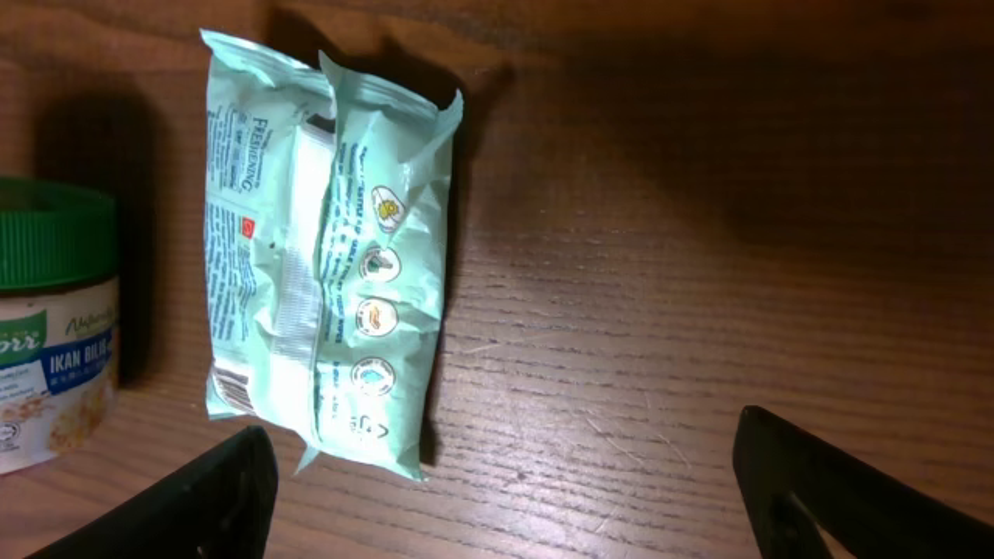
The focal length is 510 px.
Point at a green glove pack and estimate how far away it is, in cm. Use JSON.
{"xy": [330, 145], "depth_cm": 13.1}
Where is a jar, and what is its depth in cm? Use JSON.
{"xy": [56, 216], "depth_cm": 14.7}
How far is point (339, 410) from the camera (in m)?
0.151
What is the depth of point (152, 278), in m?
0.187
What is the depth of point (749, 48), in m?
0.129
